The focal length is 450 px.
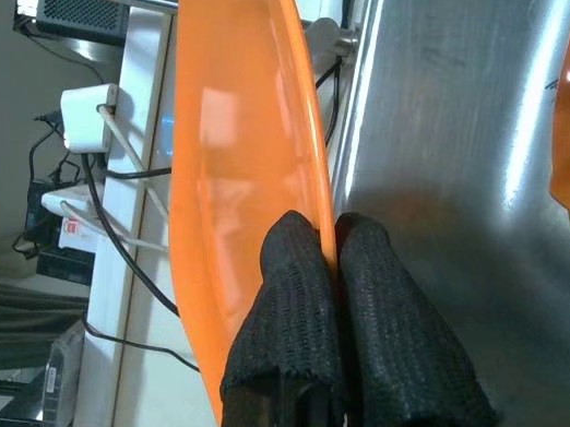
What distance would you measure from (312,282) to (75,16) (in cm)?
58.3

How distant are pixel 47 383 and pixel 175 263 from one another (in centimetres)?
28.5

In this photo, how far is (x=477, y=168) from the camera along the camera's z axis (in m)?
0.398

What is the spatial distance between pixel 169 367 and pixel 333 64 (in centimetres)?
38.5

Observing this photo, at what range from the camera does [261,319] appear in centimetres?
6.7

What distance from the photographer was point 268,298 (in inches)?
2.78

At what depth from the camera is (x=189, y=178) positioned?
0.244 meters

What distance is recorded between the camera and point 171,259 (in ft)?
0.895

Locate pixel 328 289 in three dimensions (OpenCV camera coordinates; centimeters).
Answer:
(0.7, 1.3, 7.2)

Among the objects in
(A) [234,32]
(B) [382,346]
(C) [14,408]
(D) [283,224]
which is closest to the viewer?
(B) [382,346]

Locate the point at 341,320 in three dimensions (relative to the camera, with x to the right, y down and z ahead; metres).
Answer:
(0.010, 0.018, 0.075)

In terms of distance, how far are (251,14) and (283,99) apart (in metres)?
0.035

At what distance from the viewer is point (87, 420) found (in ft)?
1.620

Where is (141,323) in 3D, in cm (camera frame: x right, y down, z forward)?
(-16.2, 12.5, 49.8)

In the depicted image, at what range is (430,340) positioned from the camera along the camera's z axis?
0.061m

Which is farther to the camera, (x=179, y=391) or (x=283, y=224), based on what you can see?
(x=179, y=391)

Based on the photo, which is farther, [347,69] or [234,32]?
[347,69]

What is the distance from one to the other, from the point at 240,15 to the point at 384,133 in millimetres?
264

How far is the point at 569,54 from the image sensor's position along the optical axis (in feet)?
0.947

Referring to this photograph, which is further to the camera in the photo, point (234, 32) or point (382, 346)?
point (234, 32)

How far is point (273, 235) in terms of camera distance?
0.091 metres

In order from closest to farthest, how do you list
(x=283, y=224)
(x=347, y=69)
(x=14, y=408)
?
(x=283, y=224) → (x=347, y=69) → (x=14, y=408)

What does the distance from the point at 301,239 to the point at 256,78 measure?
0.316 ft
